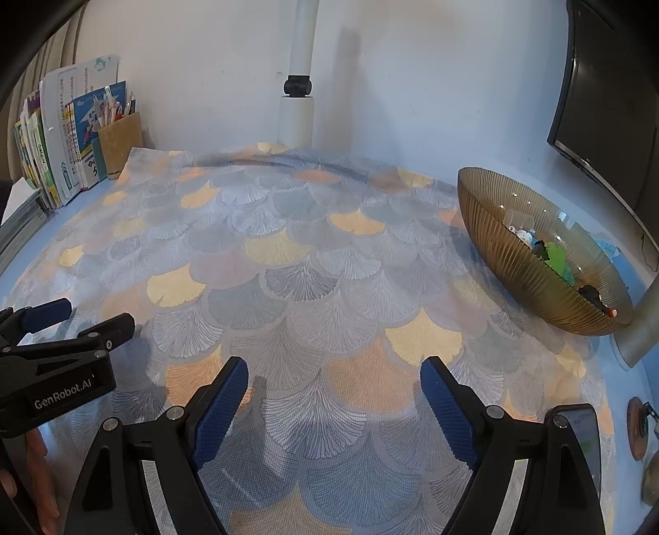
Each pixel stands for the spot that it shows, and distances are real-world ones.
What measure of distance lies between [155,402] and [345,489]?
0.376 feet

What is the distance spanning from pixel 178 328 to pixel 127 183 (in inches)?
14.19

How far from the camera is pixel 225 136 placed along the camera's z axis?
1.189 feet

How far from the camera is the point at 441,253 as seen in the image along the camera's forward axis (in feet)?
0.77

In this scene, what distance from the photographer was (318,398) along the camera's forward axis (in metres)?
0.13

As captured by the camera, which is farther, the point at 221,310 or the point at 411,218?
the point at 411,218

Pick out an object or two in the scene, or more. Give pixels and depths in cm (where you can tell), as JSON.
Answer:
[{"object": "black collar", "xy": [297, 86], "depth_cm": 23.9}, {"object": "dark monitor", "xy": [610, 111]}, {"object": "ribbed amber glass bowl", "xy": [514, 264]}, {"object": "white wall", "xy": [411, 82], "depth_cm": 26.5}]

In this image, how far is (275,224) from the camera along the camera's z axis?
23.6cm

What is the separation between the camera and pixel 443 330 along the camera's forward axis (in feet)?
0.56

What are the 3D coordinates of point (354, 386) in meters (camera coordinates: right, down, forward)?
(0.012, 0.055, 0.137)

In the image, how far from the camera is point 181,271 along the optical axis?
0.18 m

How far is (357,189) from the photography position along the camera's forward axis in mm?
291

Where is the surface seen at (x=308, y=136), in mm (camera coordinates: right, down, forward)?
(-32, -204, 290)

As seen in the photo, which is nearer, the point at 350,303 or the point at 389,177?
the point at 350,303

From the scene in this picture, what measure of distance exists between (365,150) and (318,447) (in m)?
0.39

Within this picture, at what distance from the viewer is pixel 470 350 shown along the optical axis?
0.524 ft

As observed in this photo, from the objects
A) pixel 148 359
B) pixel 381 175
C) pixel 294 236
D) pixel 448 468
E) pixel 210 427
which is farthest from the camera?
pixel 381 175

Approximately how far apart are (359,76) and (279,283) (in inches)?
12.98
